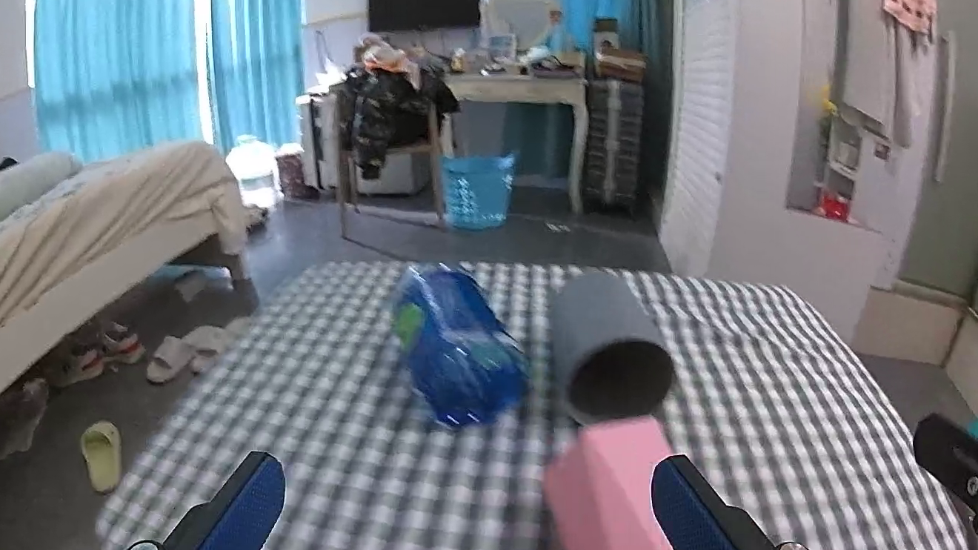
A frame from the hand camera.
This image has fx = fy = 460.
Judging by the image, how wide do you think the blue translucent cup at x=457, y=350 is (mm)? -> 59mm.
From where this photo was taken, how far away is the blue translucent cup at x=457, y=350 (mm)? -> 247mm.
Which is closest to the camera between the pink cup at x=621, y=544 and the checked bench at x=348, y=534? -> The pink cup.
